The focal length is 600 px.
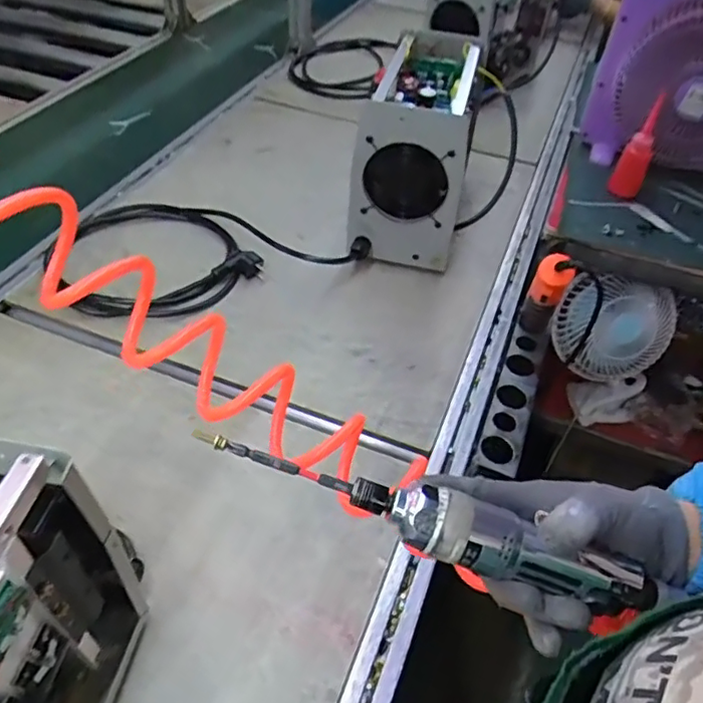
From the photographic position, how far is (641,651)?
26.1cm

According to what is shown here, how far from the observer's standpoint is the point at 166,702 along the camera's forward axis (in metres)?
0.486

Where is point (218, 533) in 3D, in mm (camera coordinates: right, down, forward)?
(-135, 185, 604)

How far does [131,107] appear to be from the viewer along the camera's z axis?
1352 mm

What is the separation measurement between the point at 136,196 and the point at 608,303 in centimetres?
79.7

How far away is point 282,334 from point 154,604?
13.98 inches

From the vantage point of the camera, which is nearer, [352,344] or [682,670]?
[682,670]

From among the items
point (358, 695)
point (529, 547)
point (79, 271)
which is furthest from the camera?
point (79, 271)

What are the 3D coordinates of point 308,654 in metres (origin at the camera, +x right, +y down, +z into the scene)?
(-0.037, 0.261, 0.514)

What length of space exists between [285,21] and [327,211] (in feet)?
2.576

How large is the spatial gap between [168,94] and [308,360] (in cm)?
99.8

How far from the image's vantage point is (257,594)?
1.813ft

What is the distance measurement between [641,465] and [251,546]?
87.3 centimetres

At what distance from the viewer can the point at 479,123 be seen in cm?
115.4

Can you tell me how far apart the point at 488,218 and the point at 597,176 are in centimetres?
28.0

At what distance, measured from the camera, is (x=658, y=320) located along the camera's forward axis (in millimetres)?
1024

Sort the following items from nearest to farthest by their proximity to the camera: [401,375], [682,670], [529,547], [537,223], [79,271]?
[682,670]
[529,547]
[401,375]
[79,271]
[537,223]

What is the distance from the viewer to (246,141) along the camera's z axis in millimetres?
1140

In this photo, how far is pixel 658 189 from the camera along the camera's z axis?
3.172 ft

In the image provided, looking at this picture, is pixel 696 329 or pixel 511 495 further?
pixel 696 329

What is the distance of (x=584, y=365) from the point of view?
41.88 inches

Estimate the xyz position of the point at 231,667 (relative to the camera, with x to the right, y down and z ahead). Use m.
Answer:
(-0.102, 0.268, 0.506)
